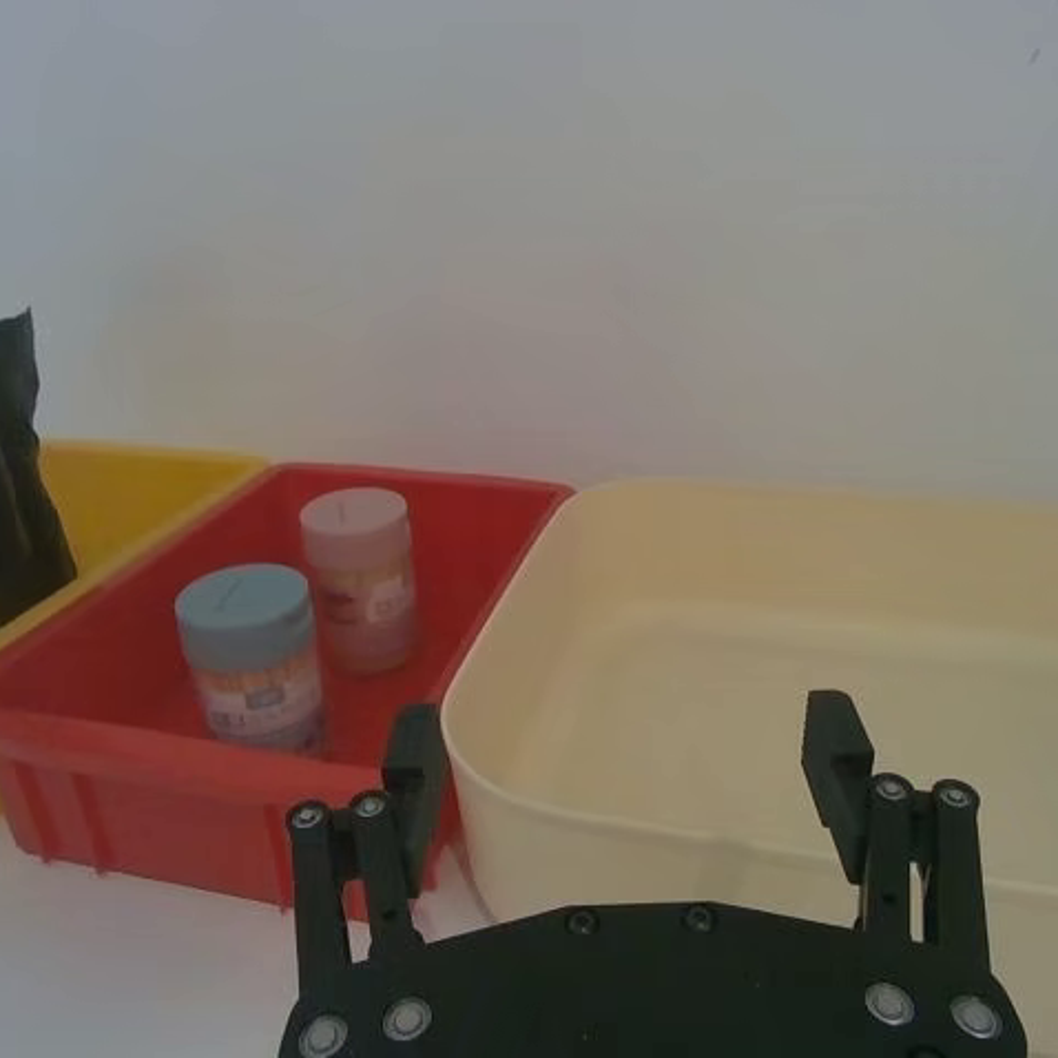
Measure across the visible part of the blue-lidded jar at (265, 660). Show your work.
Real span ≈ 4.4 cm
Opposite edges: (193, 669), (316, 655)
Span in the image = √((316 - 193)² + (669 - 655)²) = 124 px
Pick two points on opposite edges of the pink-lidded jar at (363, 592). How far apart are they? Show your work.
Real span ≈ 8.6 cm
Opposite edges: (351, 491), (373, 671)
Span in the image = √((373 - 351)² + (671 - 491)²) = 181 px
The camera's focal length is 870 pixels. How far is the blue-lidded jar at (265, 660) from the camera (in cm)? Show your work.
Distance from the camera = focal length × real span / span in the image = 870 × 4.4 / 124 = 30.9 cm
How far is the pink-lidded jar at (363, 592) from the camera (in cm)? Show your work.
Distance from the camera = focal length × real span / span in the image = 870 × 8.6 / 181 = 41.3 cm
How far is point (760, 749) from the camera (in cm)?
37.8
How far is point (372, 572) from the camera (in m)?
0.394
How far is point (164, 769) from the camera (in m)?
0.264
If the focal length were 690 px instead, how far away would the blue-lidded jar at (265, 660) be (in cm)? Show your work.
Distance from the camera = focal length × real span / span in the image = 690 × 4.4 / 124 = 24.5 cm
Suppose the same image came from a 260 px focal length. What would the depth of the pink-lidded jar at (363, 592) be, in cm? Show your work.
Distance from the camera = focal length × real span / span in the image = 260 × 8.6 / 181 = 12.4 cm
